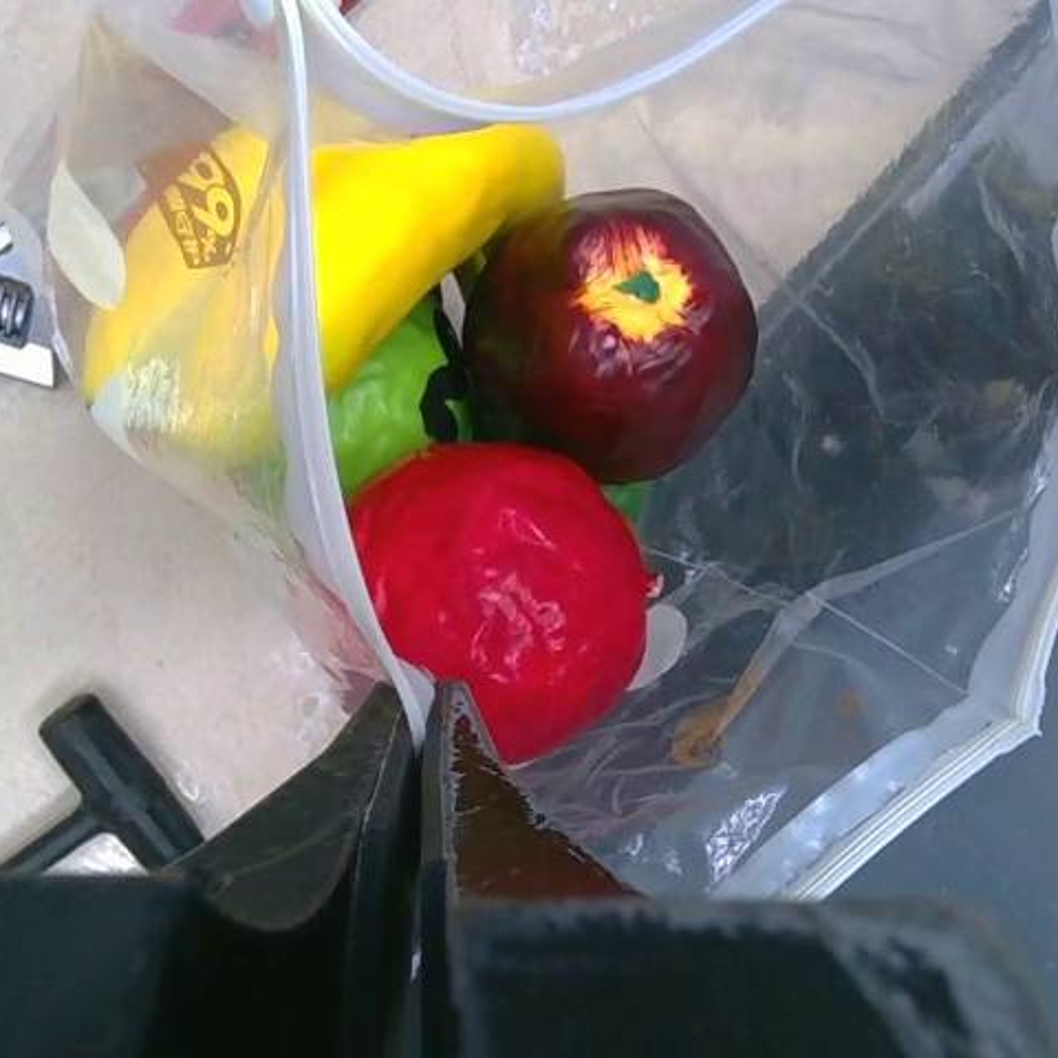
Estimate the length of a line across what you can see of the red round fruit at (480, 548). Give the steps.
Real size ≈ 6.7 cm
Endpoints: (410, 459), (607, 710)
Size in pixels = √((607 − 410)² + (710 − 459)²) = 319 px
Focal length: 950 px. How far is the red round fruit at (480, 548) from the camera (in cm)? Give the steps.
Depth = focal length × real size ÷ size in pixels = 950 × 6.7 ÷ 319 = 20.0 cm
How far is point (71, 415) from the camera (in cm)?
32.1
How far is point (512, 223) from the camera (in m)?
0.221
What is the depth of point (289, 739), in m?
0.361
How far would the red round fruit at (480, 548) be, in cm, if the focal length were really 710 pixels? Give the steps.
Depth = focal length × real size ÷ size in pixels = 710 × 6.7 ÷ 319 = 14.9 cm
